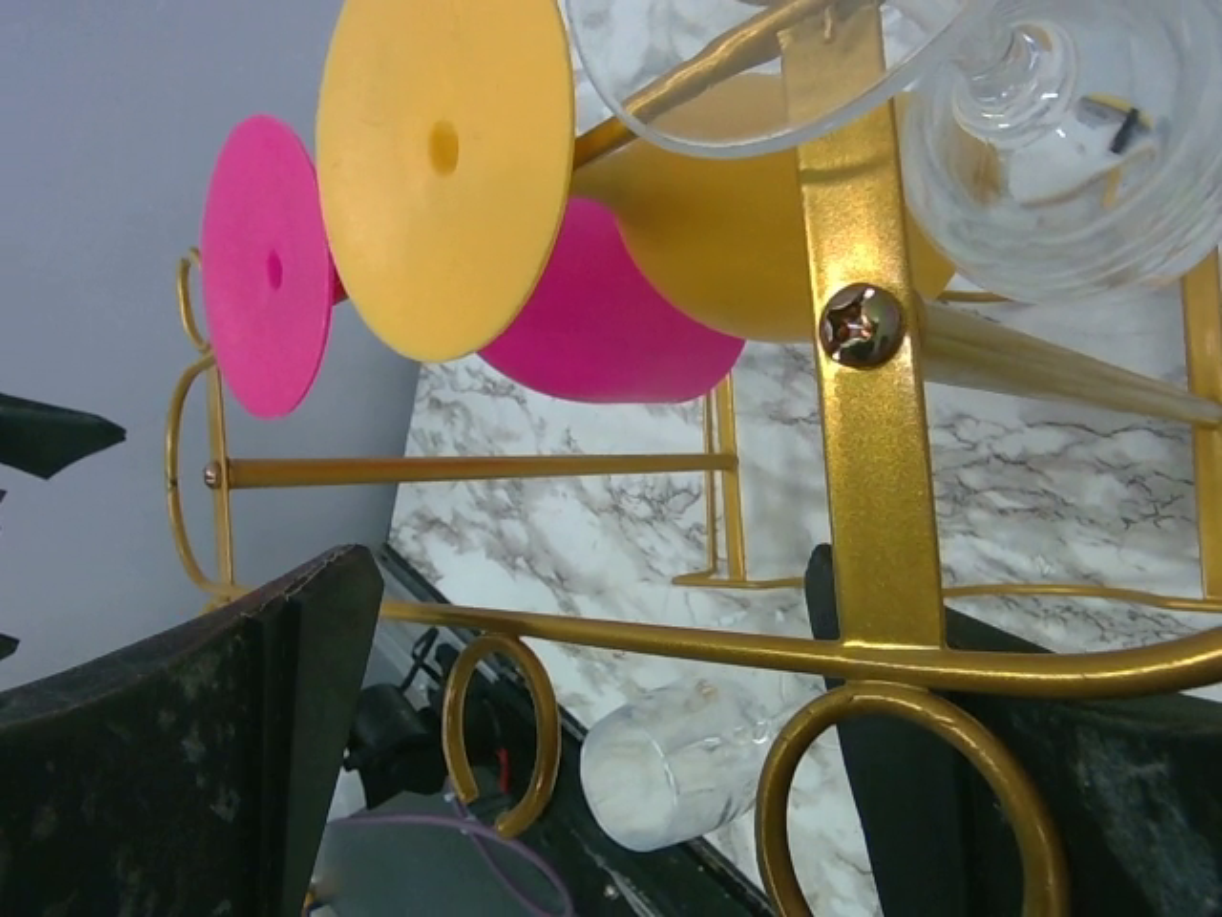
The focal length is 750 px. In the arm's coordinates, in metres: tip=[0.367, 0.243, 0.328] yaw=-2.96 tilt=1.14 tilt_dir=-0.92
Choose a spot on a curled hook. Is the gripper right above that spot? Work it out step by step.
Curled hook: pixel (1045, 879)
Spot straight below the gripper: (1052, 529)
Gap right in the image ≈ 0.088 m
Gap up in the image ≈ -0.025 m
Image right, in the arm's axes = (cos(yaw), sin(yaw)) = (cos(-2.96), sin(-2.96)) = (-0.984, -0.181)
Image up, in the arm's axes = (-sin(yaw), cos(yaw)) = (0.181, -0.984)
Move = gap right × image right + gap up × image up = 0.088 × (-0.984, -0.181) + (-0.025) × (0.181, -0.984) = (-0.091, 0.009) m
New position = tip + move = (0.367, 0.243) + (-0.091, 0.009) = (0.276, 0.252) m
Length of the move = √((-0.091)² + 0.009²) = 0.091 m
Lined up (within 0.02 m)? 0.091 ≥ 0.02, so no
